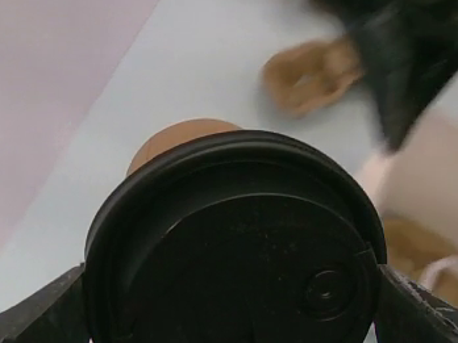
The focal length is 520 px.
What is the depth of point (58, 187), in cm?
73.3
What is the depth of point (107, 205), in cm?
12.6
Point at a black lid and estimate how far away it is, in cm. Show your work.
Pixel: (234, 296)
Opposite edges: (85, 266), (378, 289)
Span in pixels = √((378 - 85)² + (289 - 266)²) = 294 px
Actual span ≈ 7.5 cm
Depth = focal length · actual span / span in pixels = 520 · 7.5 / 294 = 13.3 cm
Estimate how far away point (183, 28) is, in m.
0.793
